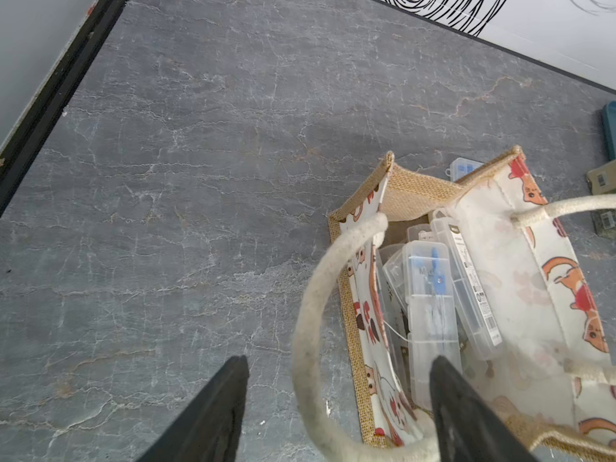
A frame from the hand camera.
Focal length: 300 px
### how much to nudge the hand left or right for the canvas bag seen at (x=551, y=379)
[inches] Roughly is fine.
Right by 7 in

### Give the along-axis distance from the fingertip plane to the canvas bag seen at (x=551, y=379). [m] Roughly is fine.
~0.09 m

